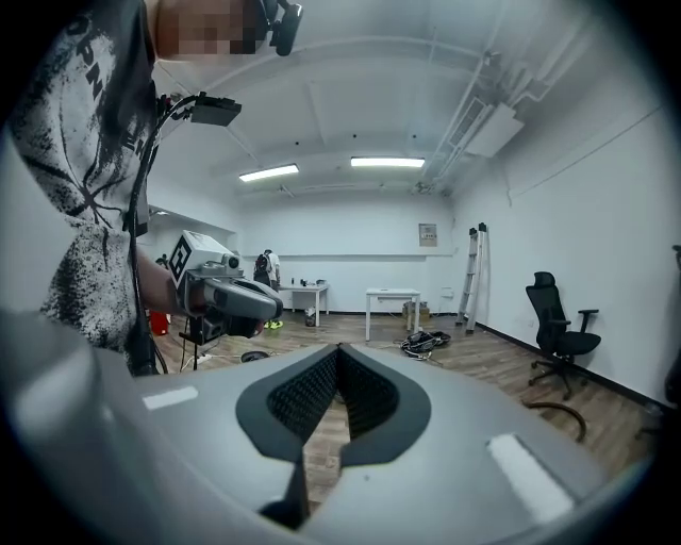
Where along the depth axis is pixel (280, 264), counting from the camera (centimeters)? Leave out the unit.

396.3

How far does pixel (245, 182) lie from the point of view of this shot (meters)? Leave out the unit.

3.370

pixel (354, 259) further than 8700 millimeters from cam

No

